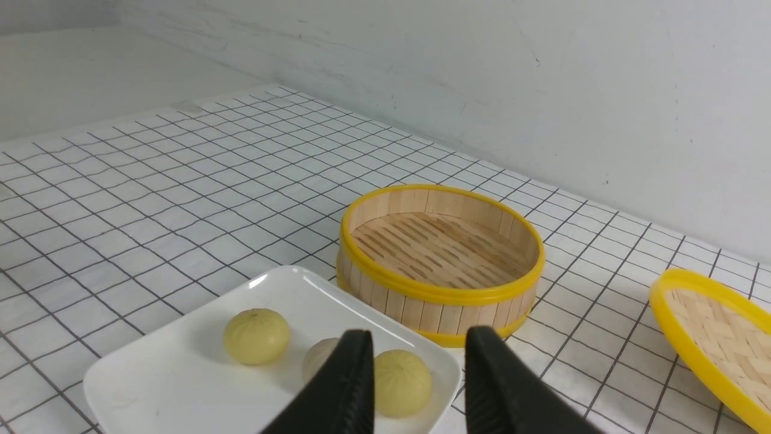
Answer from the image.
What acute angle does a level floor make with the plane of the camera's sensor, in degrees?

around 61°

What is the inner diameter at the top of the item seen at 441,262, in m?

around 0.212 m

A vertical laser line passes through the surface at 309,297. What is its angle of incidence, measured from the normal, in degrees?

around 11°

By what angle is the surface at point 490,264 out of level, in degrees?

around 0°

